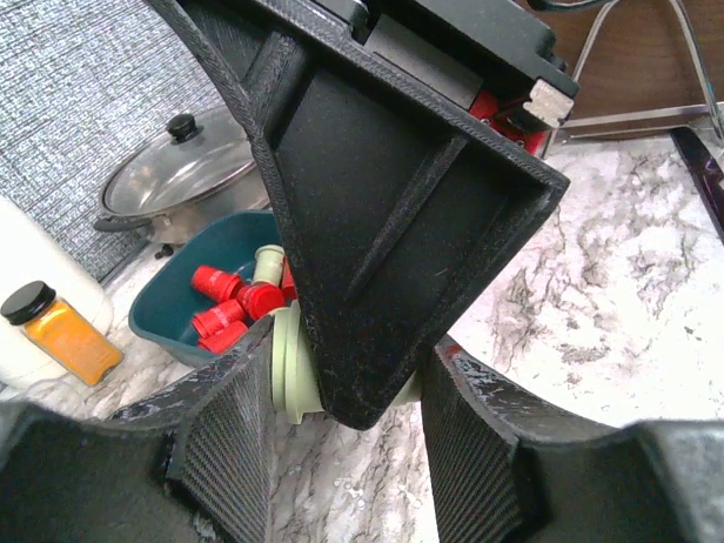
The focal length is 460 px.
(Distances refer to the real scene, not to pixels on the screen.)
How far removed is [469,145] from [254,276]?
377 millimetres

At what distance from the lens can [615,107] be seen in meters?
0.44

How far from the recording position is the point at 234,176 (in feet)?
1.65

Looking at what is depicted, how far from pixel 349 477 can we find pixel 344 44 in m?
0.28

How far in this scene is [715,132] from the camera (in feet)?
1.42

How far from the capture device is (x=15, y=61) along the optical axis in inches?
20.98

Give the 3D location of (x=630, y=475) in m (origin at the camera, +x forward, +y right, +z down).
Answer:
(0.038, 0.022, 0.017)

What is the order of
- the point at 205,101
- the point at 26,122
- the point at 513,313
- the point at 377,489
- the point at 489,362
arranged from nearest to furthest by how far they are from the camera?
the point at 377,489
the point at 489,362
the point at 513,313
the point at 26,122
the point at 205,101

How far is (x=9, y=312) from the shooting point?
38.7cm

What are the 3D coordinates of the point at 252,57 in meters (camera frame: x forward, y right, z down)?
(0.096, -0.023, -0.045)

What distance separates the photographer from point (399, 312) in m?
0.11

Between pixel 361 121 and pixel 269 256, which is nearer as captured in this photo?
pixel 361 121

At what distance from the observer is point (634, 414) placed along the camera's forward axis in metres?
0.28

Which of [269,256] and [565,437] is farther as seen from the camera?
[269,256]

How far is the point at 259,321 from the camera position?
13.5 centimetres

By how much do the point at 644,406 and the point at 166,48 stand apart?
75.3 cm

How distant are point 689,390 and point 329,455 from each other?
230 mm

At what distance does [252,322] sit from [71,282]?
0.672ft

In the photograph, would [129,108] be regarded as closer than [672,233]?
No

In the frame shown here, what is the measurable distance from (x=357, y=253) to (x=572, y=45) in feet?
1.38

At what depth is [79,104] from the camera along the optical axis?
596 mm

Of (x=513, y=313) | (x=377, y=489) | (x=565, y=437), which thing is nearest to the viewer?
(x=565, y=437)

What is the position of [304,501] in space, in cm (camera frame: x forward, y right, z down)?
(29.9, -3.7, 15.0)
